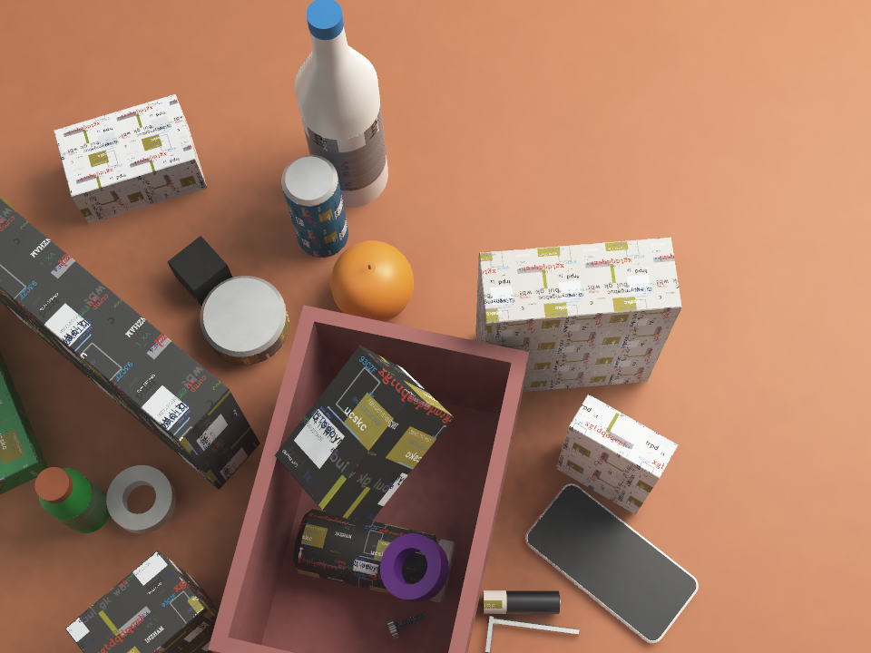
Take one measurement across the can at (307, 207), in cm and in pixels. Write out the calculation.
Physical size ≈ 5.1 cm
Edges: (289, 212), (341, 199)
Size in pixels = √((341 − 289)² + (212 − 199)²) = 54 px
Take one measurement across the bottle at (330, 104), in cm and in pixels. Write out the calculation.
Physical size ≈ 7.2 cm
Edges: (300, 110), (378, 95)
Size in pixels = √((378 − 300)² + (110 − 95)²) = 79 px
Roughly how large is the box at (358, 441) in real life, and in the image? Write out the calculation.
Physical size ≈ 13.0 cm
Edges: (313, 499), (410, 376)
Size in pixels = √((410 − 313)² + (499 − 376)²) = 157 px
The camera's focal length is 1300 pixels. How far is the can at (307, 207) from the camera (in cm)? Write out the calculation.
Distance from the camera = focal length × physical size / size in pixels = 1300 × 5.1 / 54 = 122.8 cm
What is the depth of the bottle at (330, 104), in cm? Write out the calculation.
Distance from the camera = focal length × physical size / size in pixels = 1300 × 7.2 / 79 = 118.5 cm
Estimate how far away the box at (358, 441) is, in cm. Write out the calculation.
Distance from the camera = focal length × physical size / size in pixels = 1300 × 13.0 / 157 = 107.6 cm
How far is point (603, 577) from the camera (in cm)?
120.9
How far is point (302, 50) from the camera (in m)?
1.412
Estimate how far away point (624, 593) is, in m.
1.204
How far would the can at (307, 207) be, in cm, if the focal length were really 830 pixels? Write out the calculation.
Distance from the camera = focal length × physical size / size in pixels = 830 × 5.1 / 54 = 78.4 cm
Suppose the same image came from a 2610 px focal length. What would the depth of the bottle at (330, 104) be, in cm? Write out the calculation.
Distance from the camera = focal length × physical size / size in pixels = 2610 × 7.2 / 79 = 237.9 cm
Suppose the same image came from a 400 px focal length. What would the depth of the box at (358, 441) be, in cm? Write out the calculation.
Distance from the camera = focal length × physical size / size in pixels = 400 × 13.0 / 157 = 33.1 cm
